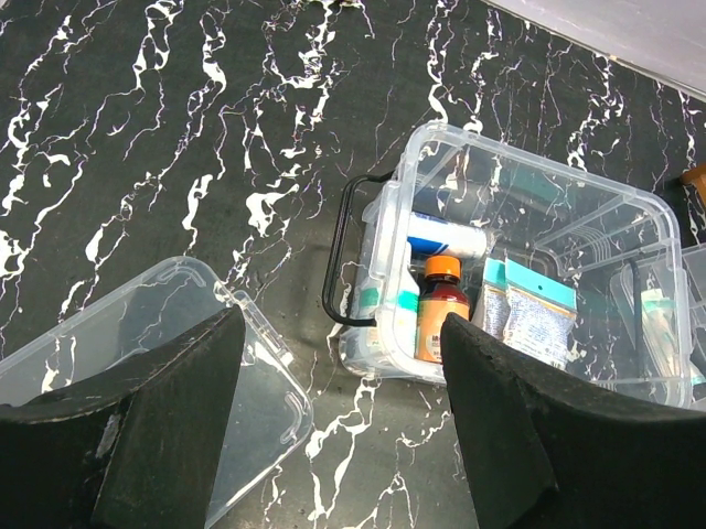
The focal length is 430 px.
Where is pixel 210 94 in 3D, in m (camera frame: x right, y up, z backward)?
(-0.121, 0.155, -0.385)

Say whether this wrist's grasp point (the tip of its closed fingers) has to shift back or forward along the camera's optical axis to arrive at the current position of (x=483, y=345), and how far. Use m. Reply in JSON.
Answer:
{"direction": "back", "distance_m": 0.040}

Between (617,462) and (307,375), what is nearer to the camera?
(617,462)

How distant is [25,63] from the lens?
0.352 meters

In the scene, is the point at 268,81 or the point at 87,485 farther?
the point at 268,81

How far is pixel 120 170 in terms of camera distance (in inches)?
13.65

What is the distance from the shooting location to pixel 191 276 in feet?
1.107

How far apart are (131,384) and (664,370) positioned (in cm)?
34.0

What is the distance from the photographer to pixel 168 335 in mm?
322

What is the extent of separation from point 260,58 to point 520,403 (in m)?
0.412

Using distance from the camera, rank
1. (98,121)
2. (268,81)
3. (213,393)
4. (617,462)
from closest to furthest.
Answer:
(617,462) < (213,393) < (98,121) < (268,81)

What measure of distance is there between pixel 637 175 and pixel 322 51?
379 mm

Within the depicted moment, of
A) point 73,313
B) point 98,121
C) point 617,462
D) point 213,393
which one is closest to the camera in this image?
point 617,462

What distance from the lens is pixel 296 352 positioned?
342mm

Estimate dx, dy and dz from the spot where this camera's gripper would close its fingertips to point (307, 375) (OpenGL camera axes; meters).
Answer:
(-0.028, -0.065, -0.190)

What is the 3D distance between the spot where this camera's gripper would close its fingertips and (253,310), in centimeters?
20.5

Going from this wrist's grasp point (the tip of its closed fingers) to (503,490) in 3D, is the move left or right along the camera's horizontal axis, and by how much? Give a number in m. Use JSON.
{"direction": "right", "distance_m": 0.035}

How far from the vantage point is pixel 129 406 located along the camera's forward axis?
0.075 meters

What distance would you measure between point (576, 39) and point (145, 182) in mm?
527

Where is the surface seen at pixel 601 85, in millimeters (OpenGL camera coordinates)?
(310, 221, -517)

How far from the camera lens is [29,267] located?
1.022 ft

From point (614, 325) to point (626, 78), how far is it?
32.7cm

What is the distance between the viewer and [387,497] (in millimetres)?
328

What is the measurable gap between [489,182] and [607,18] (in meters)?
0.373

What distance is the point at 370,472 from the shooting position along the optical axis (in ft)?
1.084

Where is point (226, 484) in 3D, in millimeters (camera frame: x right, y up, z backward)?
(-84, -153, -303)

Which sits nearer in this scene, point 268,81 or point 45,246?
point 45,246
